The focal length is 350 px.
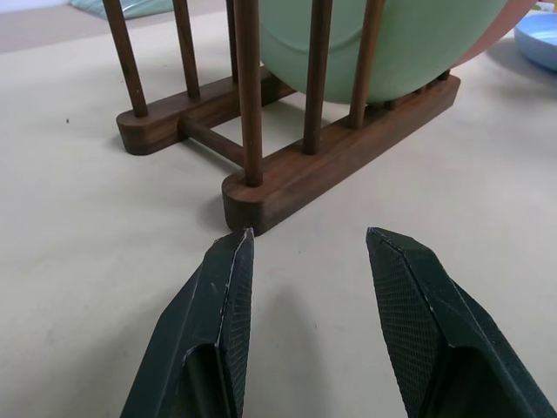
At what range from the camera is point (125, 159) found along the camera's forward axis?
0.692 feet

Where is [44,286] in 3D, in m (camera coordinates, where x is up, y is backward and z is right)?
(-0.031, -0.136, -0.094)

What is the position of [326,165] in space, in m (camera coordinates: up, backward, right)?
(0.022, -0.172, 0.024)

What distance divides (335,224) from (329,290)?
0.137 ft

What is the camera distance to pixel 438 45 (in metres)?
0.165

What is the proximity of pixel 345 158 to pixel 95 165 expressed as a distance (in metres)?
0.148

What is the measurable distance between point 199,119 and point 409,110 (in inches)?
5.23

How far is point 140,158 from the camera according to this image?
0.211 m

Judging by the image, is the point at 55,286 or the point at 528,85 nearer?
the point at 55,286

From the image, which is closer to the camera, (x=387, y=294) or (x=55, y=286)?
(x=387, y=294)

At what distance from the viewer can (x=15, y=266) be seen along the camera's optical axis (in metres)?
0.143

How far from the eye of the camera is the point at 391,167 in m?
0.206

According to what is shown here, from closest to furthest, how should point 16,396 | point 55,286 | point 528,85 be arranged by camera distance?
point 16,396, point 55,286, point 528,85

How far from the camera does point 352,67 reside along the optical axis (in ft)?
0.595

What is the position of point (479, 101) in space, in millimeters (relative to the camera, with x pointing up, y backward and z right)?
(89, -277, 164)

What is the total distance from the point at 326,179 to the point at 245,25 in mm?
88

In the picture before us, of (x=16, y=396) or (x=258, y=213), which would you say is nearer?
(x=16, y=396)

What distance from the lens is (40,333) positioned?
0.395 feet

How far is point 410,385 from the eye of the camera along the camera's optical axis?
2.89 inches

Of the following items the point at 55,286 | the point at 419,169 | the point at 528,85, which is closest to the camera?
the point at 55,286

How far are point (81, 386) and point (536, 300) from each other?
16.8 cm

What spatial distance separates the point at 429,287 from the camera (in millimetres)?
70

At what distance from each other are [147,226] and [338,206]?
96 mm
